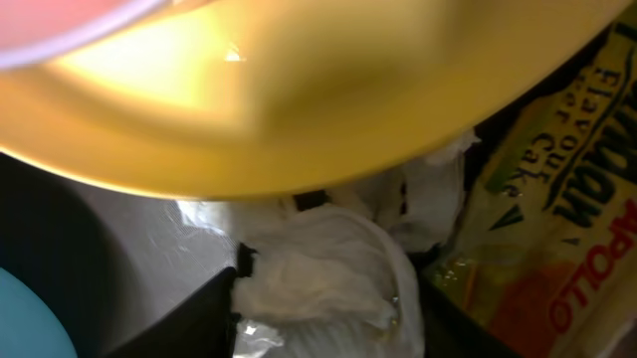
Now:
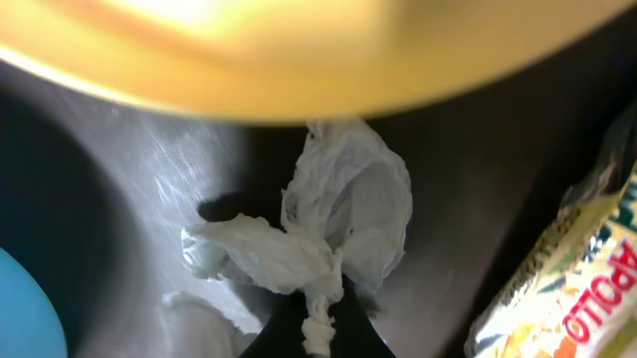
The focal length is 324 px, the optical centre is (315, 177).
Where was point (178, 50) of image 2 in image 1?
[155, 136]
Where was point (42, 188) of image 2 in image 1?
[62, 239]
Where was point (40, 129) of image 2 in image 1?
[60, 193]
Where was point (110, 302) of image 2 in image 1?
[118, 334]
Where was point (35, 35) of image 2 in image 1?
[45, 137]
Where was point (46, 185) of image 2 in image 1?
[65, 237]
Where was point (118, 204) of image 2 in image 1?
[121, 252]
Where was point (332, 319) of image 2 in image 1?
on the gripper
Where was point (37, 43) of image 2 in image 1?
[45, 144]
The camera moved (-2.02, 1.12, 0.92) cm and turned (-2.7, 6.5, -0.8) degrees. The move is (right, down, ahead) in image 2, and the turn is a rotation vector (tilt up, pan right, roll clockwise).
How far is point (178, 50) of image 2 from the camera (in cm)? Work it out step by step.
Match in image 1: (155, 136)
Lens distortion: small
Without the rotation = (155, 136) rotated by (2.7, -6.5, 0.8) degrees = (106, 114)
Disparity in x = 106 - 178 = -72 px
Pixels from centre = 106 - 315 = -209 px
Depth = (focal length * move right - pixels from centre * move ahead) / disparity = (324 * (-2.02) - (-209) * 0.92) / (-72) = (-654.48 - (-192.28)) / (-72) = -462.2 / (-72) = 6.4 cm
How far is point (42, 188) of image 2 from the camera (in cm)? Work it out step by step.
Match in image 1: (62, 239)
Lens distortion: small
Without the rotation = (62, 239) rotated by (2.7, -6.5, 0.8) degrees = (-2, 225)
Disparity in x = -2 - 42 = -44 px
Pixels from centre = -2 - 315 = -317 px
Depth = (focal length * move right - pixels from centre * move ahead) / disparity = (324 * (-2.02) - (-317) * 0.92) / (-44) = (-654.48 - (-291.64)) / (-44) = -362.84 / (-44) = 8.2 cm
